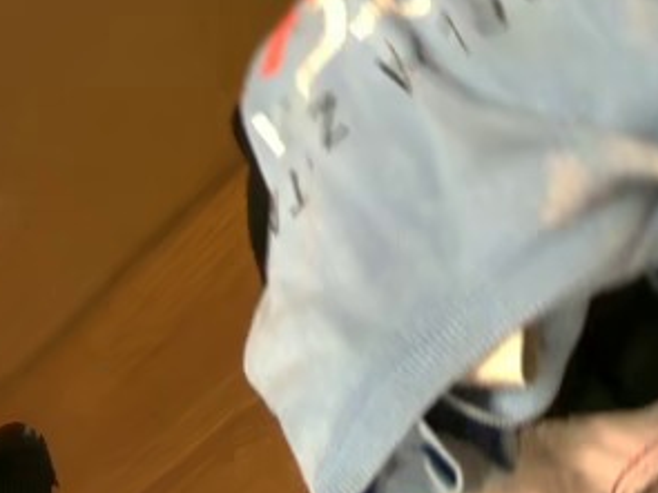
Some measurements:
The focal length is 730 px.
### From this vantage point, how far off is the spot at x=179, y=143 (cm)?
Around 46.7 cm.

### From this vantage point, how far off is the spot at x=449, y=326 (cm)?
Around 21.0 cm.

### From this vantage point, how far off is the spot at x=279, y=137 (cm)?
Around 26.7 cm.

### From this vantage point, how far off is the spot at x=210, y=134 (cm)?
Around 47.0 cm.

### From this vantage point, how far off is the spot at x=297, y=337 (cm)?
Around 24.3 cm.

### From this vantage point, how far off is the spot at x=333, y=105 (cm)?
Around 24.6 cm.

